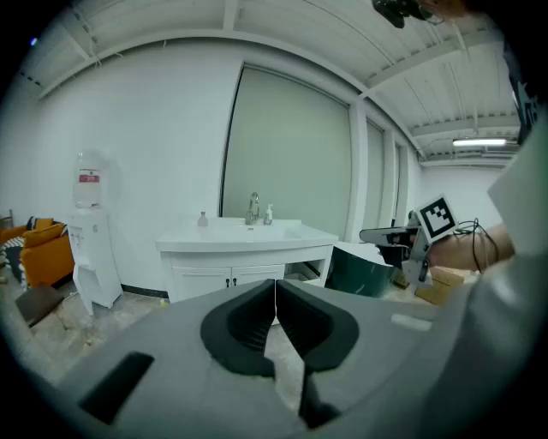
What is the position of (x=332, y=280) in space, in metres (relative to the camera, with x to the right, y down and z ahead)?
(0.544, 0.592, 1.084)

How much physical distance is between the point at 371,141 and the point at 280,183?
1.87 m

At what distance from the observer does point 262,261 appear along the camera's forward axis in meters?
0.66

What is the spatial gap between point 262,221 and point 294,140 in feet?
3.13

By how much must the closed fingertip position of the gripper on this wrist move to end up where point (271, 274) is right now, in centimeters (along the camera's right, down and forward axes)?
(-2.4, 26.7, 58.0)

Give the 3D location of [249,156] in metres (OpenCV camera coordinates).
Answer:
(-0.240, -0.589, 1.159)

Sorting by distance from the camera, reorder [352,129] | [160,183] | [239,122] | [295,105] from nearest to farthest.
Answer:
[160,183] < [239,122] < [295,105] < [352,129]

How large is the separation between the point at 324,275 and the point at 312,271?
87mm

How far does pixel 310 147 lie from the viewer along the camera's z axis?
1356 mm

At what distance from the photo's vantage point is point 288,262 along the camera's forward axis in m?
0.71

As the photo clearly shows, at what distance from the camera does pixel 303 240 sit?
2.348 ft

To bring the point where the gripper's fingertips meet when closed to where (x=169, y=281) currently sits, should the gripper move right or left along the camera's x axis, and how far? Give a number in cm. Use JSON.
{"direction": "left", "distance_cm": 54.2}

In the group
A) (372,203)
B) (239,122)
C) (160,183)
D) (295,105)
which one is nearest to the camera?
(160,183)

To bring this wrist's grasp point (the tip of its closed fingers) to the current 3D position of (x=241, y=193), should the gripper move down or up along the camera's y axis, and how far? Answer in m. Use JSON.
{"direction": "up", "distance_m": 0.284}

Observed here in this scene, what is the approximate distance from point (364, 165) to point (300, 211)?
1.15 meters

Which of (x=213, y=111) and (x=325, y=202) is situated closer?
(x=213, y=111)

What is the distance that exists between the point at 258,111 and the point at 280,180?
770 mm

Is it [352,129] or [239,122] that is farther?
[352,129]

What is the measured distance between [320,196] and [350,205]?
0.51 meters

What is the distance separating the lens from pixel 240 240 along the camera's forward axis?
23.95 inches

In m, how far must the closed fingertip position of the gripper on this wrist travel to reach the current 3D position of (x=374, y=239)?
0.21

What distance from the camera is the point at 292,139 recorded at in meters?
1.27

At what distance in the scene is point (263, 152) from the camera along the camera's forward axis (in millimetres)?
1194

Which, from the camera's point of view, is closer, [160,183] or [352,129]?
[160,183]

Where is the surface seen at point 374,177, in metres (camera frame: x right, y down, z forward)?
(1.664, -0.665, 1.789)

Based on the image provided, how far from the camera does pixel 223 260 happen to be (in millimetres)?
588

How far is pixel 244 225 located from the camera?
983mm
